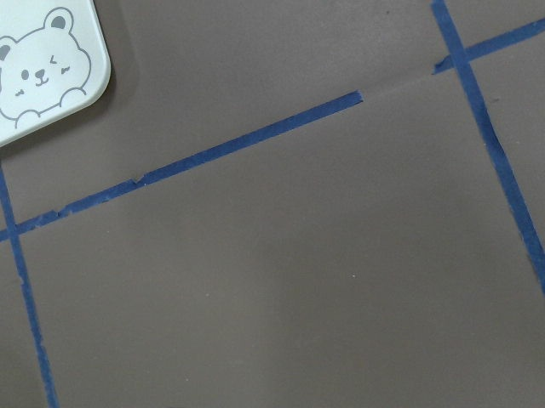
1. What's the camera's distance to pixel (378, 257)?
I'd say 28.5 cm.
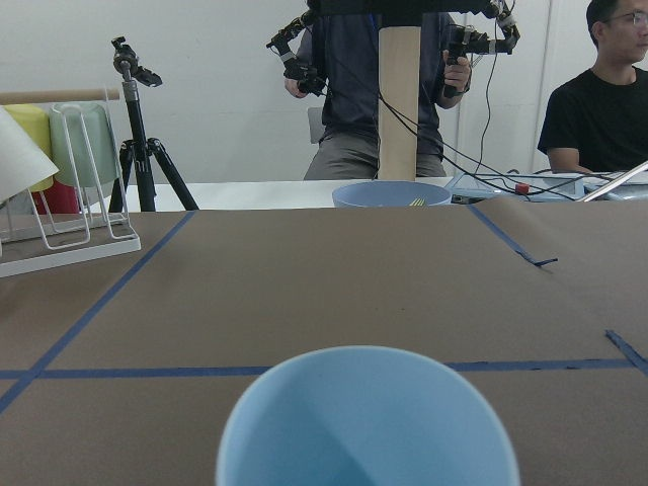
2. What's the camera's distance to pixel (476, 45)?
I'd say 127.9 cm.
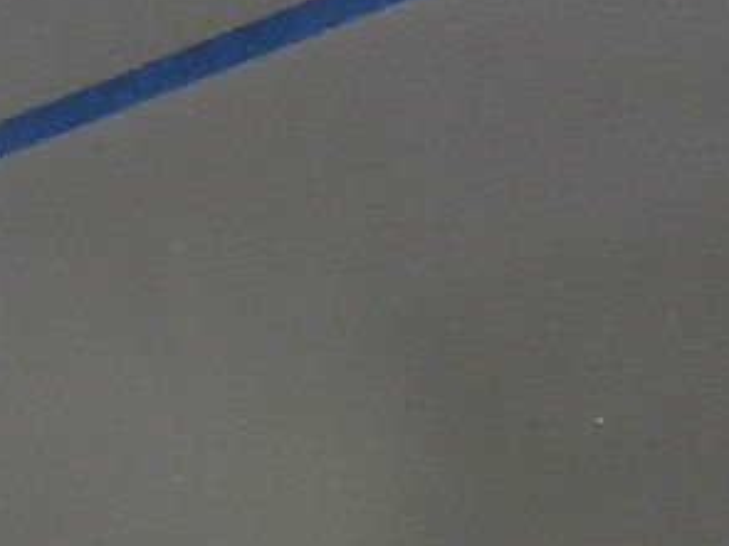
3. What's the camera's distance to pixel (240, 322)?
I'd say 31.2 cm.
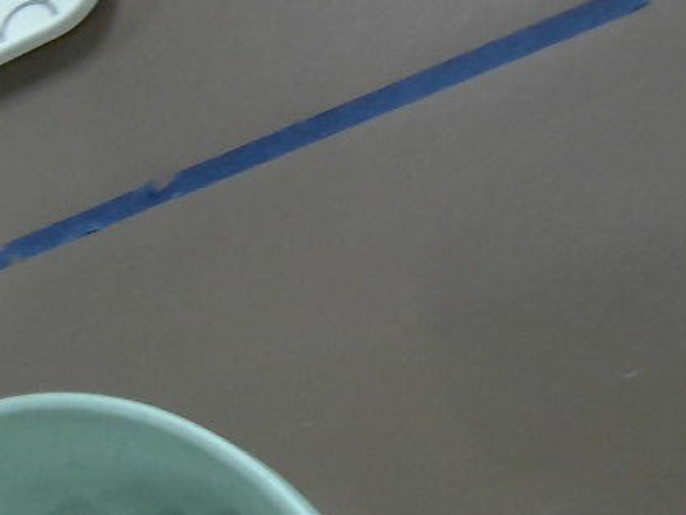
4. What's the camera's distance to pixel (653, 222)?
I'd say 26.5 cm.
